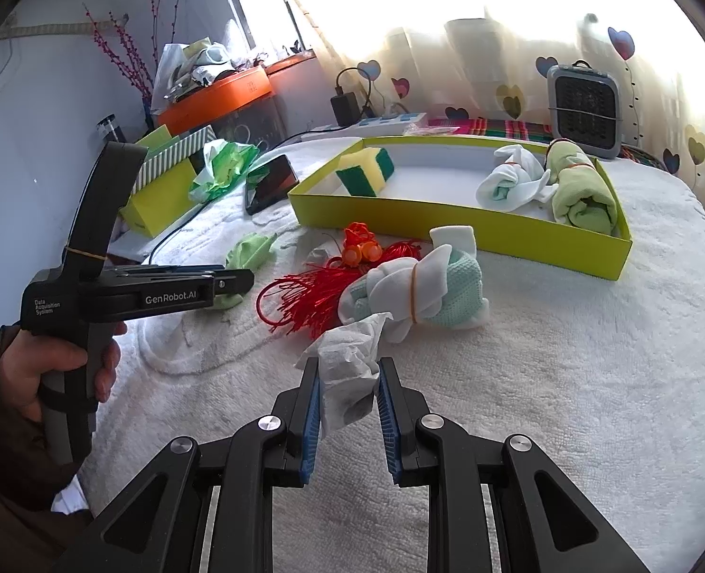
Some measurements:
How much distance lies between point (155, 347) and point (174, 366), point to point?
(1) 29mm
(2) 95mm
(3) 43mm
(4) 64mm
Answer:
3
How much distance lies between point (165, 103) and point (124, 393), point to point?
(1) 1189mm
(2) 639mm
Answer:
2
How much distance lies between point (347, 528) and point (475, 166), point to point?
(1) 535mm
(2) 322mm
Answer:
2
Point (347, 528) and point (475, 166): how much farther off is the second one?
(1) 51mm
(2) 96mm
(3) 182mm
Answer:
3
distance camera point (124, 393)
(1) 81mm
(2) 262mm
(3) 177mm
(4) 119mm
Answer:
3
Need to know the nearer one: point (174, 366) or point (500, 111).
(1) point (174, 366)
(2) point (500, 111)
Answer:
1
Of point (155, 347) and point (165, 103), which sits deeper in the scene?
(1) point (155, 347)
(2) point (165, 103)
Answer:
2
